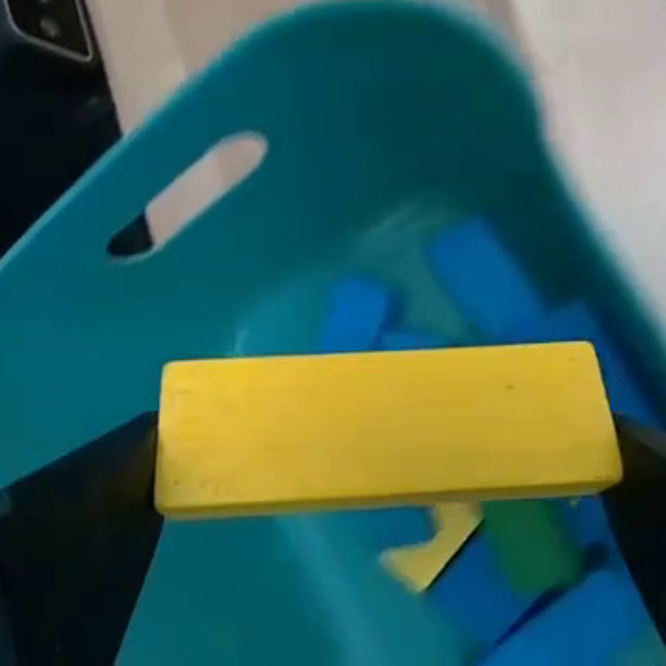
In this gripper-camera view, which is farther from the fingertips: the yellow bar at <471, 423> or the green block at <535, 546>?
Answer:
The green block.
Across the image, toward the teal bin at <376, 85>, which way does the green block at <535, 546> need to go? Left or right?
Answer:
Left.
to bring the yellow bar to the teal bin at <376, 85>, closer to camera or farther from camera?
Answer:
Farther.
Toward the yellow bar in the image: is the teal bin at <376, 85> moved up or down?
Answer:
Down.
